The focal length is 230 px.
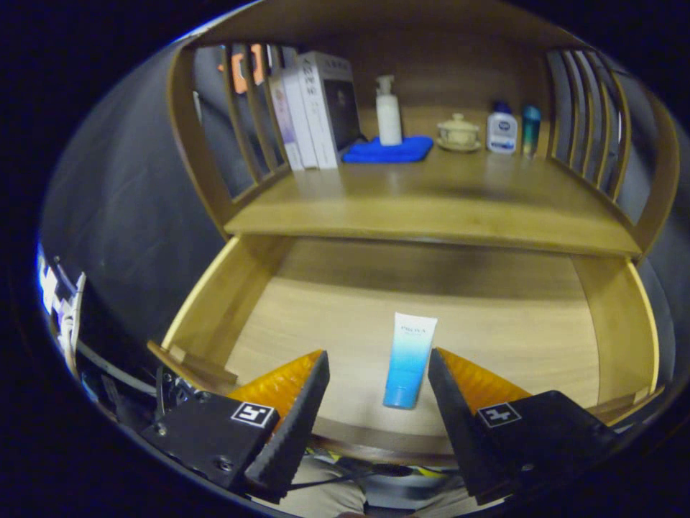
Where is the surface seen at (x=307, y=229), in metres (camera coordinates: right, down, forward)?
(-0.038, -0.033, 0.229)

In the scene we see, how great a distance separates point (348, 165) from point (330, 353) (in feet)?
1.02

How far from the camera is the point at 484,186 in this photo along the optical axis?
9.08 inches

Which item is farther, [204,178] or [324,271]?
[324,271]

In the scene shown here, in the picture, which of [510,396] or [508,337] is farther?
[508,337]

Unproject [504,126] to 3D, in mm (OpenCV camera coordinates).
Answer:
(275, -284, 275)

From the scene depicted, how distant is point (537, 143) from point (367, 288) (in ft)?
1.53

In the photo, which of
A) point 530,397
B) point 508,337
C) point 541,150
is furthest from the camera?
point 541,150

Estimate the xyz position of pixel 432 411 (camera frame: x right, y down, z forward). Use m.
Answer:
(0.077, 0.173, 0.165)

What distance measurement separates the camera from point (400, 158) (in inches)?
12.60

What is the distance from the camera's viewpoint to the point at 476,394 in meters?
0.08

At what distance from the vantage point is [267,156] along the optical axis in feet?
1.12

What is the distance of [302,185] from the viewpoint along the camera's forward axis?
313 millimetres

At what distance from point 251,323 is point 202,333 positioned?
8.0cm

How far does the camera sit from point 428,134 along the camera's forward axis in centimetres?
37.9

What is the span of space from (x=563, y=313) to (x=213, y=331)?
441mm

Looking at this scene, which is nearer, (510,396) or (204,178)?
(510,396)

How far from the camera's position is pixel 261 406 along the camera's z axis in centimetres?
7.4

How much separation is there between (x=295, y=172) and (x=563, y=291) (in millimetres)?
474

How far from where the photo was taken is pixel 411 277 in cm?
29.1

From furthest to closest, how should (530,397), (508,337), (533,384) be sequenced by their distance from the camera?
(508,337) → (533,384) → (530,397)

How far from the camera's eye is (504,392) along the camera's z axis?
0.07m

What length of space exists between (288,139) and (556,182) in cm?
43.8
